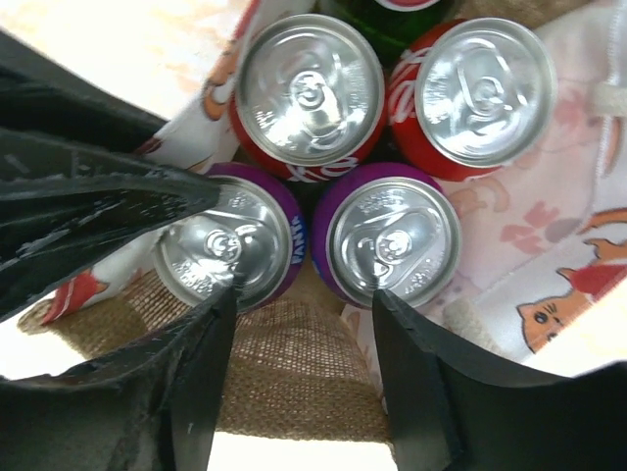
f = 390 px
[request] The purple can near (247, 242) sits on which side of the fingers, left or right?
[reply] left
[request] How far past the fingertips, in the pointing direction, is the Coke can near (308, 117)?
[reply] 4.2 cm
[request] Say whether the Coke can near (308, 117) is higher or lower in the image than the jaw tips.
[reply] higher
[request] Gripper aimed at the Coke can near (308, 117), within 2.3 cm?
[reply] no
